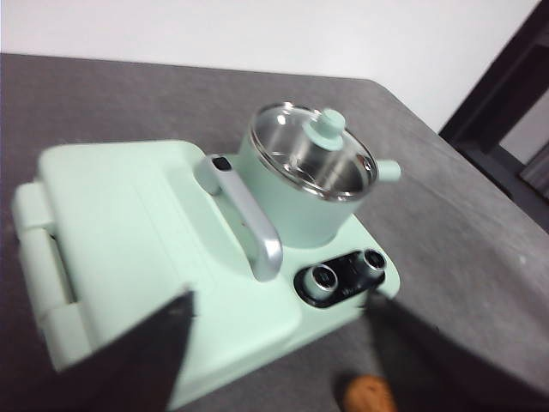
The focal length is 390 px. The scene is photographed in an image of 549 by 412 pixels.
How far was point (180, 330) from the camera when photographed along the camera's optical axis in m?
0.11

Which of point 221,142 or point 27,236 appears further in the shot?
point 221,142

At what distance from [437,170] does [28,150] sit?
75.3 centimetres

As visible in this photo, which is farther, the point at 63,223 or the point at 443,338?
the point at 63,223

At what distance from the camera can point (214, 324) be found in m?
0.30

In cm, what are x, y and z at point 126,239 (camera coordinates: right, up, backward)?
(-12.9, -2.7, -32.6)

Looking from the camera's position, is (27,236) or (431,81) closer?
(27,236)

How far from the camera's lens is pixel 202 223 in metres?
0.37

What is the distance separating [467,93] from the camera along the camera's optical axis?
57.33 inches

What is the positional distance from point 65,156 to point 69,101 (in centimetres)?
23.4

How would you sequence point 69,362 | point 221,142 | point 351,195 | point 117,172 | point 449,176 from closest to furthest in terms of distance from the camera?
1. point 69,362
2. point 117,172
3. point 351,195
4. point 221,142
5. point 449,176

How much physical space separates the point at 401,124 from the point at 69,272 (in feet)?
2.79

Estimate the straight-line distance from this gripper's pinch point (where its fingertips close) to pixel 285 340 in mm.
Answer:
225

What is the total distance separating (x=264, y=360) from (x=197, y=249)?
11.4cm

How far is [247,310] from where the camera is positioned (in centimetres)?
32.3

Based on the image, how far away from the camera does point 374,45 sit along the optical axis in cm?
101.2

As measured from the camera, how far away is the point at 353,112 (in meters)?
0.91

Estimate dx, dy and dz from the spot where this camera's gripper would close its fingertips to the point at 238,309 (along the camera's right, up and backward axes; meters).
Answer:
(-0.036, -0.055, -0.197)

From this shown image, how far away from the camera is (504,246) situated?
73.9 cm

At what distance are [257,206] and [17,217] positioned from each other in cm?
20.0

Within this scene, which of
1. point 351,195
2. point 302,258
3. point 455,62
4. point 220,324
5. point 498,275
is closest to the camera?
point 220,324

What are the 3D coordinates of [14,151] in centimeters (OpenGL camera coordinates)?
(-30.9, 6.4, -45.2)

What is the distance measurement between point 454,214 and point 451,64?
742mm

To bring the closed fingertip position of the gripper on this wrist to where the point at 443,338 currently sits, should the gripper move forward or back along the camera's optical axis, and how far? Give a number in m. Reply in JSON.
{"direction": "back", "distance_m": 0.037}

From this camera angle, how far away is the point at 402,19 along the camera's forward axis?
994mm

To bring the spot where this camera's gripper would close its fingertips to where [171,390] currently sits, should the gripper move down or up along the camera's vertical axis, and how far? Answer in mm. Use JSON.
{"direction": "down", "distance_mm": 19}

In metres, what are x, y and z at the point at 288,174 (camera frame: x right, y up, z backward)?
(0.007, 0.031, -0.383)
